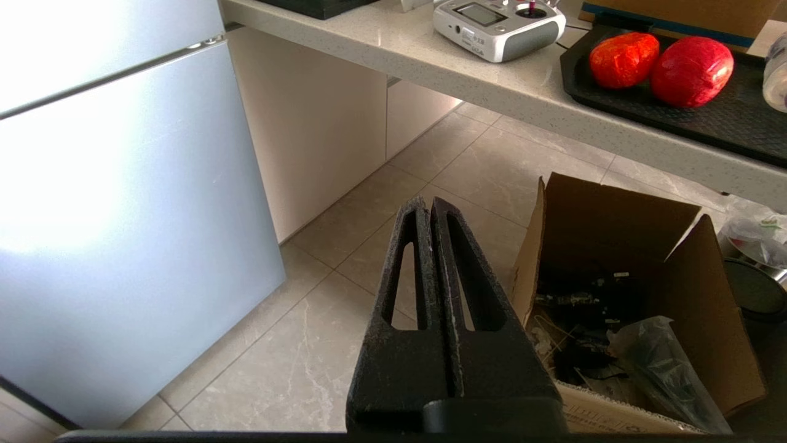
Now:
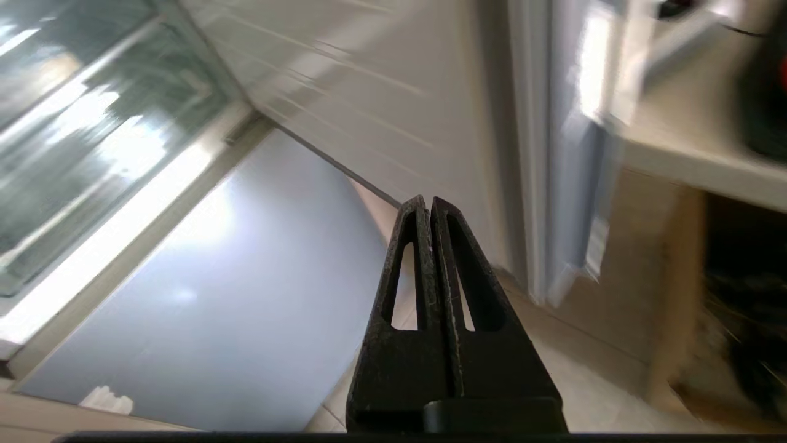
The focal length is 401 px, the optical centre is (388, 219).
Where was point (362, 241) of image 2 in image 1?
[250, 209]
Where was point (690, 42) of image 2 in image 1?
[539, 36]
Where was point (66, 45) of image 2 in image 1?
out of view
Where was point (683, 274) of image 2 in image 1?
[525, 272]
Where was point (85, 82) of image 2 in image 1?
out of view
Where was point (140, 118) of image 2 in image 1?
out of view
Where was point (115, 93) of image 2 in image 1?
out of view
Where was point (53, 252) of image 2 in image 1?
out of view
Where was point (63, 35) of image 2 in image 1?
out of view
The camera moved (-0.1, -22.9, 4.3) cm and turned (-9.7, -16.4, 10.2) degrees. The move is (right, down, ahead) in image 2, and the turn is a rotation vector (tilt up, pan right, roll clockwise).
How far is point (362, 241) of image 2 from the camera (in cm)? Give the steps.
Same point in image 1: (250, 209)
Lens distortion: small
Corrected for the turn = (250, 209) rotated by (9.7, 16.4, -10.2) degrees = (363, 156)
Shift in y = 156 - 241 = -85 px
Pixels from centre = 156 - 219 = -63 px
Depth = (focal length * move down - pixels from centre * move ahead) / shift = (401 * (-22.9) - (-63) * 4.3) / (-85) = (-9182.9 - (-270.9)) / (-85) = -8912 / (-85) = 104.8 cm
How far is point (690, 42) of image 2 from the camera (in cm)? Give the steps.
Same point in image 1: (539, 36)
Lens distortion: too large to triangulate
Depth by eye ≈ 41.8 cm
